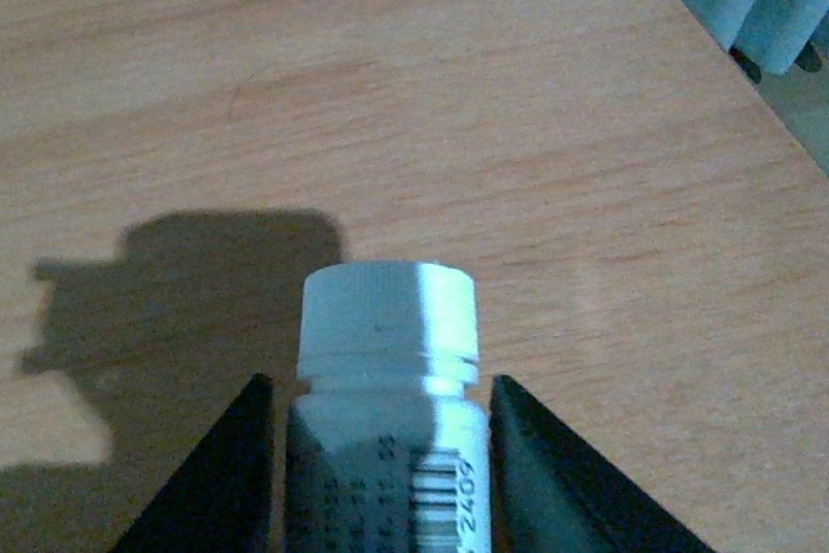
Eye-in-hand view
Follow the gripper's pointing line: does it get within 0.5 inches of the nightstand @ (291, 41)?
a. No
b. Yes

a. No

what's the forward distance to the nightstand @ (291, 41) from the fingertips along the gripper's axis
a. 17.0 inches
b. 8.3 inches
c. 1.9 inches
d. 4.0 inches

d. 4.0 inches

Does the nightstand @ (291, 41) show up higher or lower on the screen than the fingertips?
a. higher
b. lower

a. higher

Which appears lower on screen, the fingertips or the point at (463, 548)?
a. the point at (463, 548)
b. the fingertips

a. the point at (463, 548)

